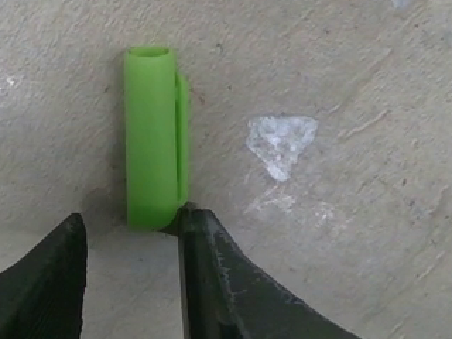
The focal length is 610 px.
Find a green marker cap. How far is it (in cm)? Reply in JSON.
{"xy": [154, 92], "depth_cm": 13.1}
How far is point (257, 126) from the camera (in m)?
0.144
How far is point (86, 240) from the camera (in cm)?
11.6
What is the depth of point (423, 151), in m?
0.149
